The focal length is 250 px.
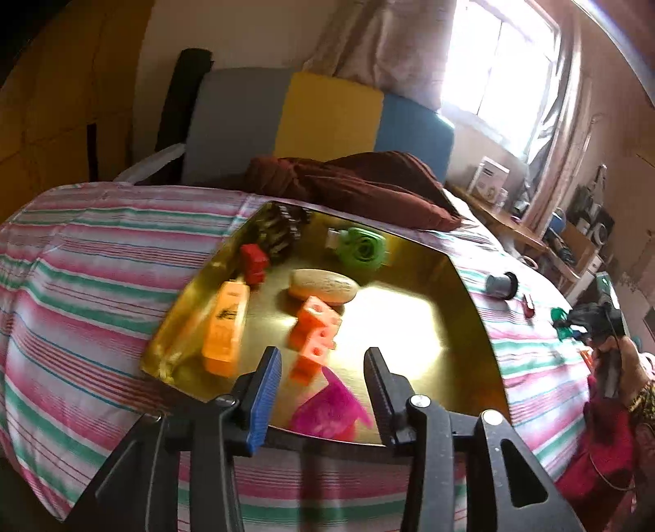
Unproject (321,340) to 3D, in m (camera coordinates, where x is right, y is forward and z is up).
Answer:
(0.000, 0.205, -0.046)

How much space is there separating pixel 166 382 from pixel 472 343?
277mm

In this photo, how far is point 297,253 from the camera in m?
0.33

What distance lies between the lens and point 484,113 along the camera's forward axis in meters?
1.03

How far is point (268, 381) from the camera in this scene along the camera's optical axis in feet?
0.30

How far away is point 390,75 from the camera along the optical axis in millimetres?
745

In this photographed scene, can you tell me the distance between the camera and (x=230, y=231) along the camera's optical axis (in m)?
0.34

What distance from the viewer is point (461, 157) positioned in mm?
1180

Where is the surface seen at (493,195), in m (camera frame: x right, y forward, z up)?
(0.913, 1.051, 0.475)

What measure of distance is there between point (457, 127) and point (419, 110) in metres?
0.47

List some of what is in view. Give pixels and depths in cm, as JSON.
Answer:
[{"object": "brown cloth", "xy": [351, 183], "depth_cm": 47.6}, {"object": "red block", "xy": [254, 262], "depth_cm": 24.0}, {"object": "orange block", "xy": [226, 323], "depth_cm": 17.2}, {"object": "green round toy", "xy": [362, 245], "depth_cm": 31.2}, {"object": "gold tray", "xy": [470, 310], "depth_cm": 25.1}]

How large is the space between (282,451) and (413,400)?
0.12m

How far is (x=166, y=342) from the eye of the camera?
156 millimetres

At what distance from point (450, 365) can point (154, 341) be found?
28.1 centimetres

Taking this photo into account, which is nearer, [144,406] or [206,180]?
[144,406]

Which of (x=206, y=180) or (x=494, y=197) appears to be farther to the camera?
(x=494, y=197)

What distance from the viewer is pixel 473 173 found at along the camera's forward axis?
123.2 centimetres

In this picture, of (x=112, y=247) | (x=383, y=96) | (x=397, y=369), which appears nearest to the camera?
(x=397, y=369)
